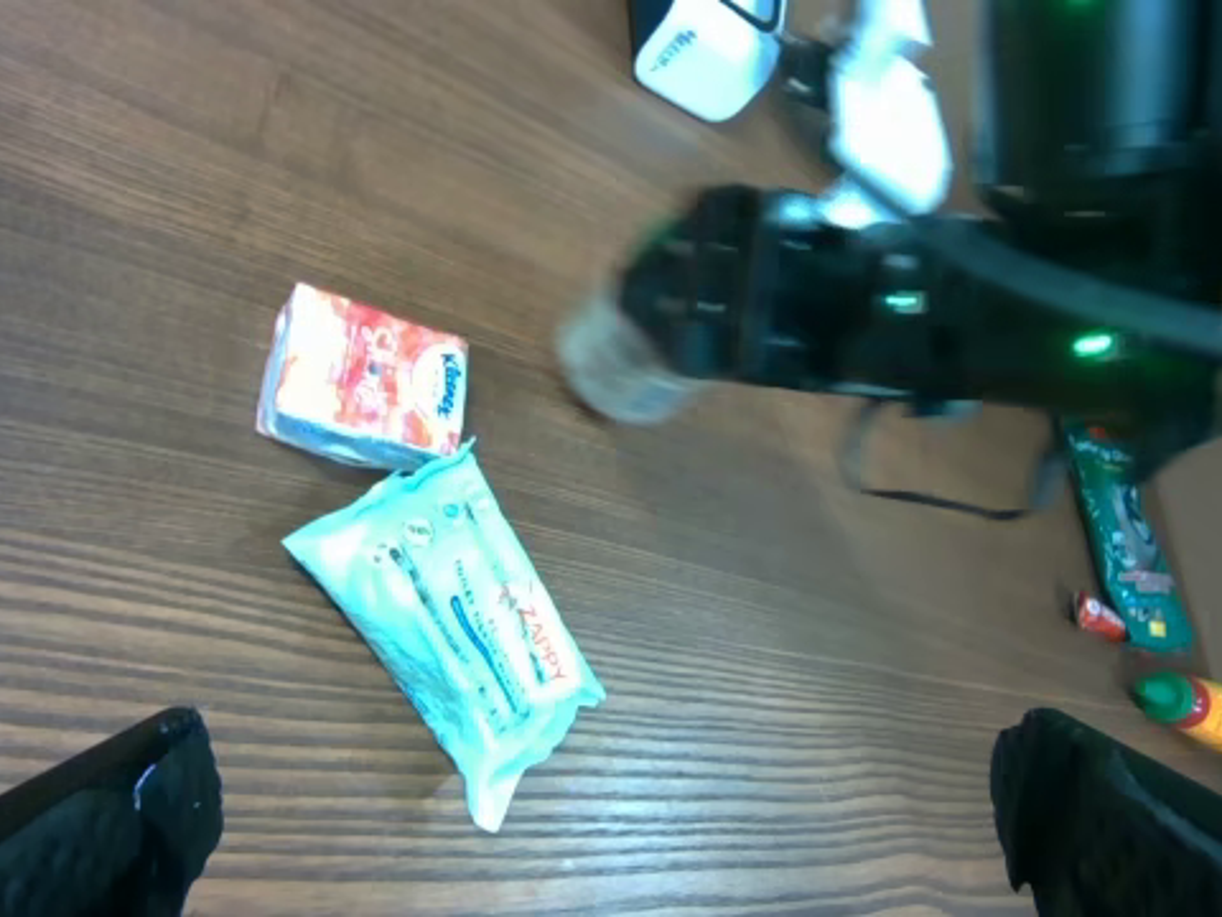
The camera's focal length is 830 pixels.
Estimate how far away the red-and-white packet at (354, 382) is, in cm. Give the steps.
True size ≈ 7.2 cm
Edge pixels: (271, 355), (462, 419)
Apparent size = √((462 - 271)² + (419 - 355)²) = 201 px
Depth = focal length × true size / apparent size = 830 × 7.2 / 201 = 29.7 cm
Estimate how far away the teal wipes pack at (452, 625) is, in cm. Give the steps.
True size ≈ 11.5 cm
Edge pixels: (373, 487), (531, 762)
Apparent size = √((531 - 373)² + (762 - 487)²) = 317 px
Depth = focal length × true size / apparent size = 830 × 11.5 / 317 = 30.1 cm
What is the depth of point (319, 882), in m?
0.267
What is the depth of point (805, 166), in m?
0.628
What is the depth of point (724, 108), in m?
0.548
